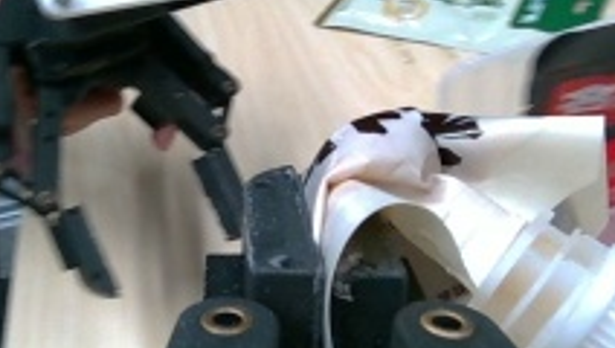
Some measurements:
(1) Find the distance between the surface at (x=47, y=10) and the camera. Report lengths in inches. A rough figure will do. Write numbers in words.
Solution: eight inches
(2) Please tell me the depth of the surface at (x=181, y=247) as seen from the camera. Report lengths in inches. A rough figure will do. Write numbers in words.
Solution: thirteen inches
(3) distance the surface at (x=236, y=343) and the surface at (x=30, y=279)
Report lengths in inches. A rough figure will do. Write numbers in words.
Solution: twelve inches
